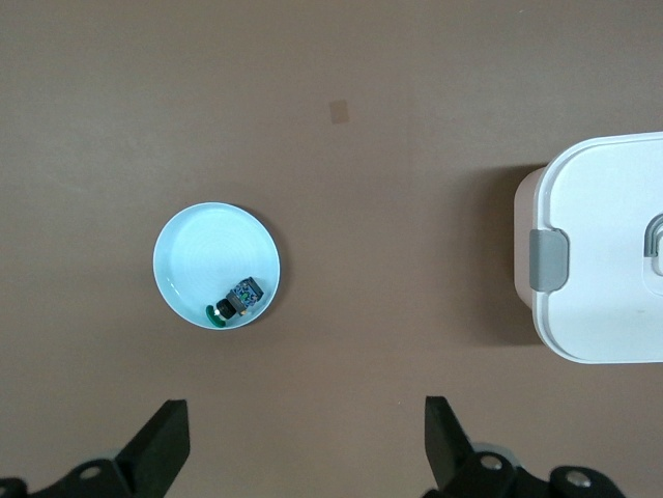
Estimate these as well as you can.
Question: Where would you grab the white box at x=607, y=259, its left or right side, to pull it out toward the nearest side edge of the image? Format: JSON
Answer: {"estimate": "right"}

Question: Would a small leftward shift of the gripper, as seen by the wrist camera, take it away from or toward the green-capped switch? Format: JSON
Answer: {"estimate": "toward"}

